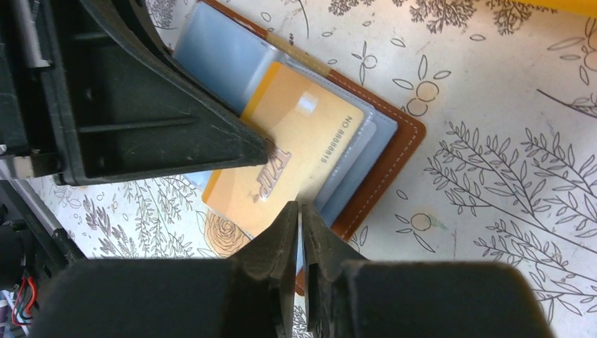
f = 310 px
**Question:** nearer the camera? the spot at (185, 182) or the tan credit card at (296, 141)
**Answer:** the tan credit card at (296, 141)

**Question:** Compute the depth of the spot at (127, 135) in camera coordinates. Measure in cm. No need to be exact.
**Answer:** approx. 14 centimeters

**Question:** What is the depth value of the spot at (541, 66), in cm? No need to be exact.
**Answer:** approx. 12 centimeters

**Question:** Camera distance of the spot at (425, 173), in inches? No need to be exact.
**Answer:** approx. 5 inches

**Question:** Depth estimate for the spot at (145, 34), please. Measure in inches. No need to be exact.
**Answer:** approx. 6 inches

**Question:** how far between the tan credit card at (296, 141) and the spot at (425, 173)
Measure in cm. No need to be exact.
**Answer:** approx. 6 centimeters

